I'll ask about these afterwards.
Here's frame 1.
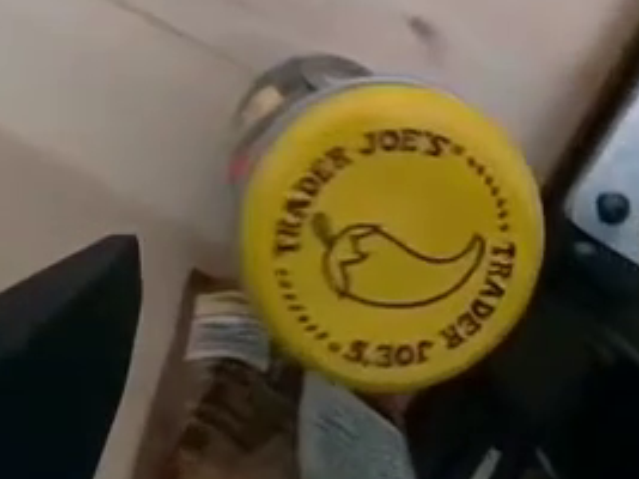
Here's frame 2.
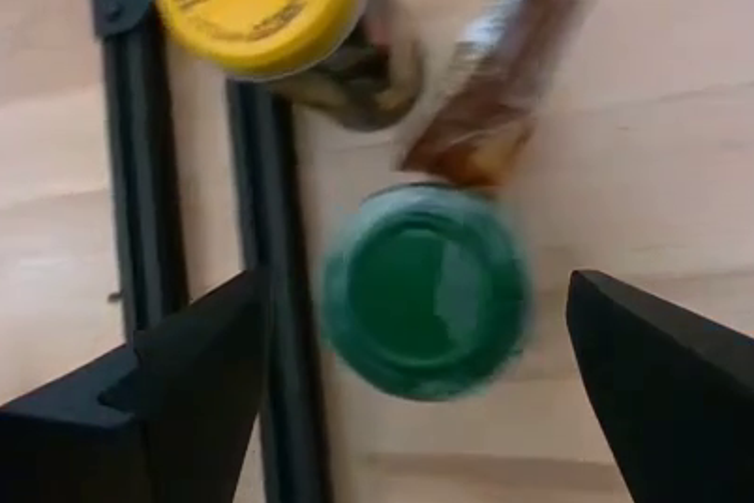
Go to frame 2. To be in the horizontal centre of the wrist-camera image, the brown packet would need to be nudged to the left.
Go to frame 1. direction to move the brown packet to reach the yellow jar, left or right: right
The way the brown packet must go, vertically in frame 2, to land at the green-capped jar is down.
